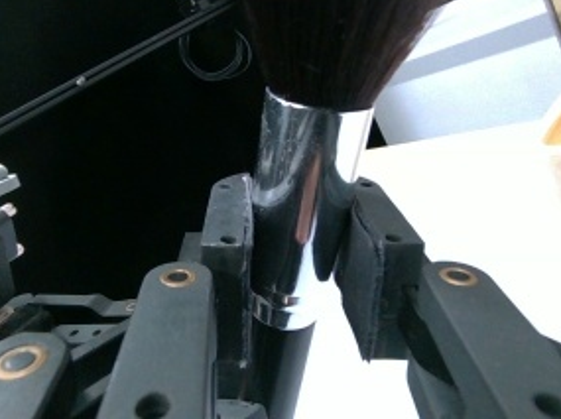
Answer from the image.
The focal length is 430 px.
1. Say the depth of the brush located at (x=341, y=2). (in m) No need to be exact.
0.06 m.
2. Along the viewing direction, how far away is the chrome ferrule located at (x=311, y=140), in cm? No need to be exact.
8 cm.
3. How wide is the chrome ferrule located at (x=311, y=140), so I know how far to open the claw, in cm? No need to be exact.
2 cm.
